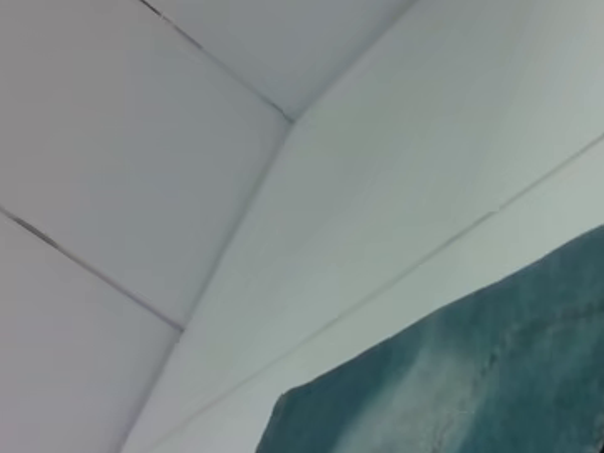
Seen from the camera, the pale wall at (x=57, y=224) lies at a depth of 115 cm.
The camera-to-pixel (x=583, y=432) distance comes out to 35 cm.
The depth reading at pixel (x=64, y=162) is 119 cm.
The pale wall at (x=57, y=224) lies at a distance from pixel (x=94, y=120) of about 15 cm.
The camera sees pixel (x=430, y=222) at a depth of 72 cm.
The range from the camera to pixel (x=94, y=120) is 123 cm.
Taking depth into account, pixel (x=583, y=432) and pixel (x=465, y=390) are 10 cm apart.
